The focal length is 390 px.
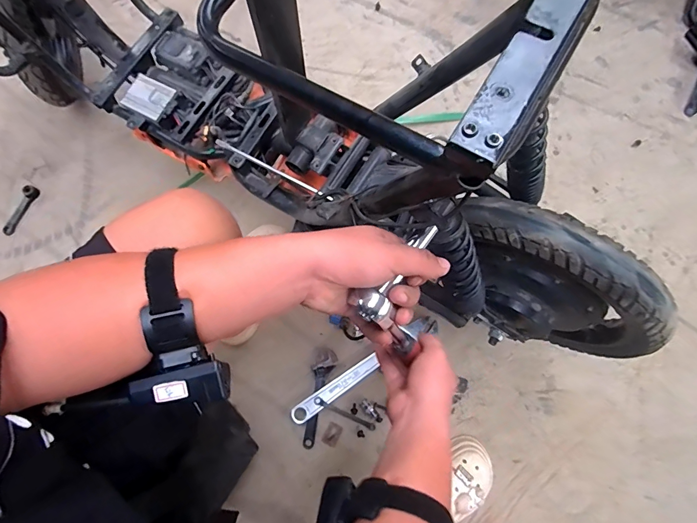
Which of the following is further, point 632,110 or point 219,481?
point 632,110

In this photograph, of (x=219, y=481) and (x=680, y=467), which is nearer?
(x=219, y=481)

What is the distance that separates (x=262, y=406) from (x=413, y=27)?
1041mm

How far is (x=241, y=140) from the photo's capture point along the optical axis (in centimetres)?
64.6

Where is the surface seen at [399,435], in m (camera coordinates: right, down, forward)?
(0.050, 0.172, 0.385)

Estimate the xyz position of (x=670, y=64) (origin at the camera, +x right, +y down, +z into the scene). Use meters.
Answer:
(0.848, -0.518, 1.027)

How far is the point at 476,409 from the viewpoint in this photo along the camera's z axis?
826mm

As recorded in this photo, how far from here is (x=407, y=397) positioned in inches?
16.60

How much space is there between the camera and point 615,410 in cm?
81.2

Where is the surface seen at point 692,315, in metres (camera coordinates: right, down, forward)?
(0.768, 0.120, 0.871)

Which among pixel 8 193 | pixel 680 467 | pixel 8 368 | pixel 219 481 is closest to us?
pixel 8 368

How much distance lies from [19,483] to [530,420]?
2.763 feet

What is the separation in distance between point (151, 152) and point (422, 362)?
0.877 metres

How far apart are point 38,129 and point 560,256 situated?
3.872ft

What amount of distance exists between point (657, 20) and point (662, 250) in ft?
2.208

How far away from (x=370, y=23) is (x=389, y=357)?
96.7cm

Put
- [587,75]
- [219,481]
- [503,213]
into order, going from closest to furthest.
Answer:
[503,213] → [219,481] → [587,75]

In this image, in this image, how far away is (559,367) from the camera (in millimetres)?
839

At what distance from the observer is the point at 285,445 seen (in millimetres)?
806

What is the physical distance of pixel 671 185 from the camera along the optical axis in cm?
93.8

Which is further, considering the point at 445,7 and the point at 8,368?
the point at 445,7

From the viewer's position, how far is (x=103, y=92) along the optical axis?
697mm

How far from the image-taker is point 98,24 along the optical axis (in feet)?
2.265
